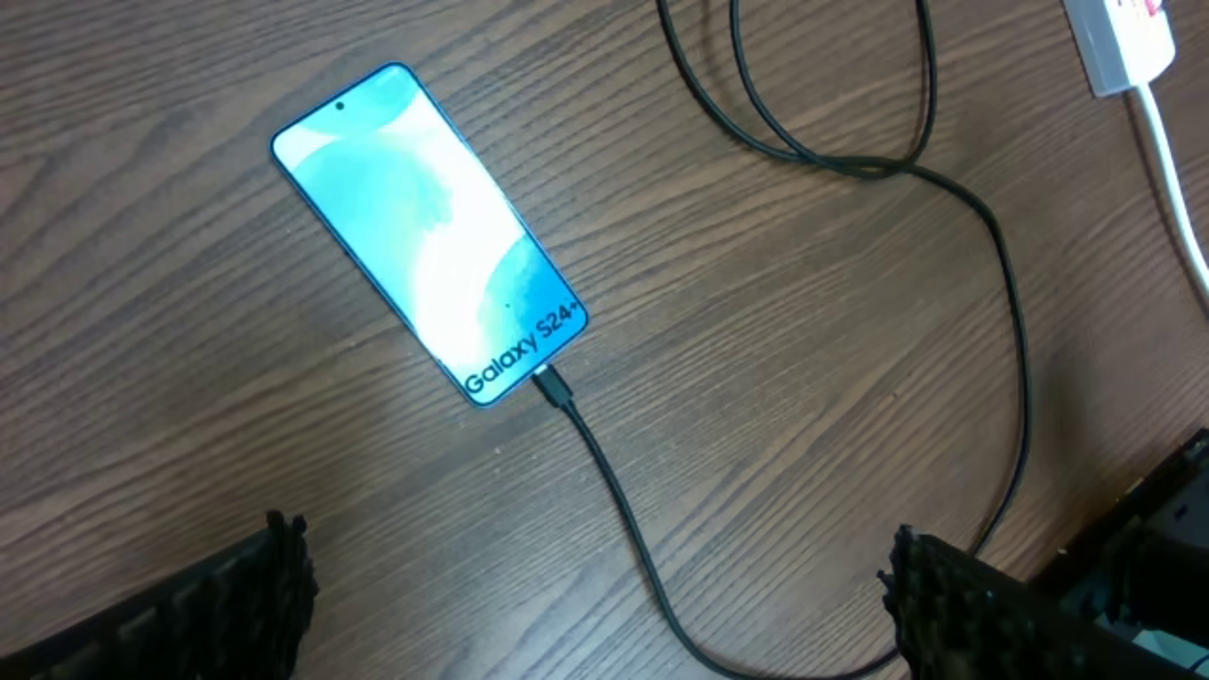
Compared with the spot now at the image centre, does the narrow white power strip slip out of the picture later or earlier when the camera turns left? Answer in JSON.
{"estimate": "earlier"}
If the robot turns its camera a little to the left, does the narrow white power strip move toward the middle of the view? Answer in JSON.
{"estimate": "no"}
